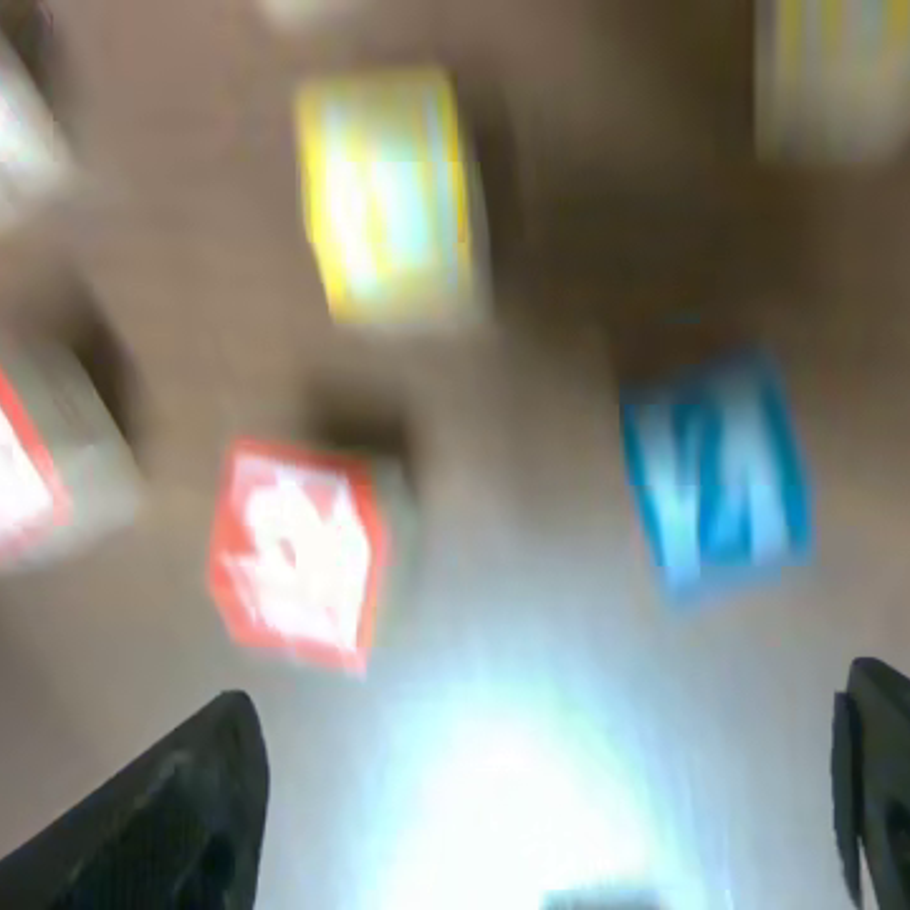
[request] What's the sideways correction so the jaws line up with the block at <709, 438>? Answer in inches. Tell me briefly.
[reply] Something like 1.3 inches to the right.
[request] How much higher or lower than the tool line is the block at <709, 438>, as seen by the wrist camera? Answer in inches. Tell me briefly.
[reply] About 0.5 inches up.
[request] Along the tool's pointing axis, how far past the tip is the block at <709, 438>? Answer in inches. Tell me briefly.
[reply] Close to 2.5 inches.
